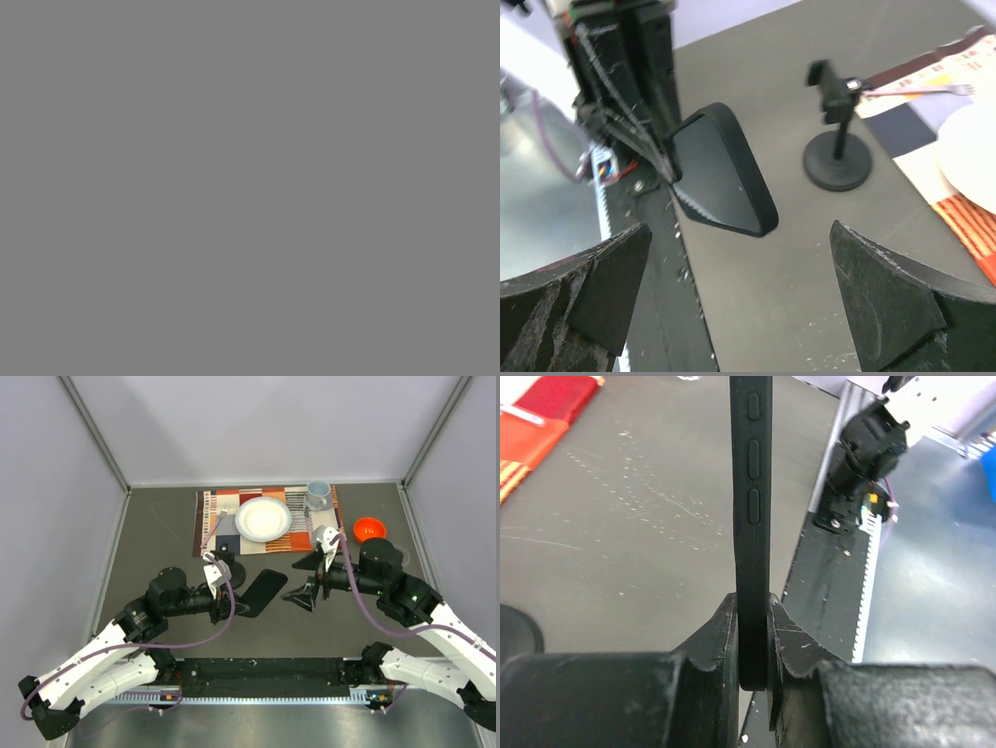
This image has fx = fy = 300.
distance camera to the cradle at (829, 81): 35 cm
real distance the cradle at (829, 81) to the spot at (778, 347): 34 cm
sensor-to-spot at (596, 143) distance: 48 cm
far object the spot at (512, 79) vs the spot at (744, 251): the spot at (512, 79)
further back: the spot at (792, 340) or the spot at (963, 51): the spot at (963, 51)
